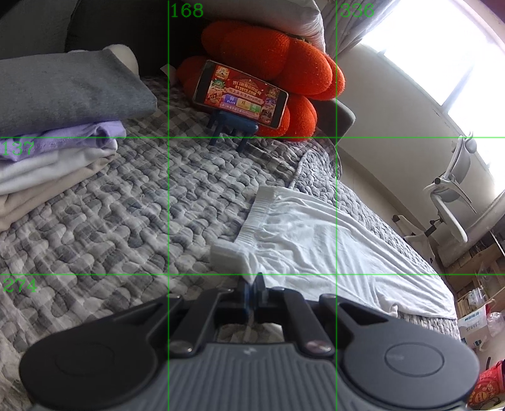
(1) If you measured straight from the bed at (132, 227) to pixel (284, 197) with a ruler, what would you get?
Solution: 20.2 centimetres
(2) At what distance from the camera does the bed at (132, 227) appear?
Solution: 21.5 centimetres
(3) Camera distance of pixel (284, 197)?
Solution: 32.4 centimetres
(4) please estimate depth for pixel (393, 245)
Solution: 43.7 centimetres
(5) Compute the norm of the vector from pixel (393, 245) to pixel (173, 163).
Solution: 45.3 centimetres
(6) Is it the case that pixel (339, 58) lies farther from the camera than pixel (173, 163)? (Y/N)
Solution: Y
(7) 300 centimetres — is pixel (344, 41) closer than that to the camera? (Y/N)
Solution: Y
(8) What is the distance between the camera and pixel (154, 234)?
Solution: 22.4 centimetres
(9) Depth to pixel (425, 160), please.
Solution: 165.2 centimetres
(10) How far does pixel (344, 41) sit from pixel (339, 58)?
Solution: 19.4 centimetres
